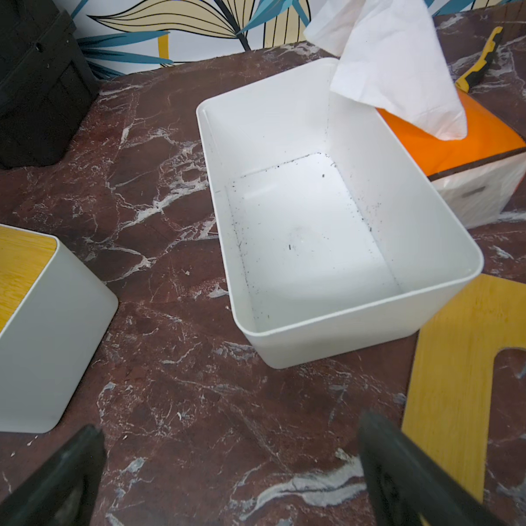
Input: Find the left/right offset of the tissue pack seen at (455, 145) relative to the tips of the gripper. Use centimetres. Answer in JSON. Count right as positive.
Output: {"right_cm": 15.1}
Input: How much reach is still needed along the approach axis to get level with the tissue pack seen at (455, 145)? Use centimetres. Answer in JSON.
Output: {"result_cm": 14.9}
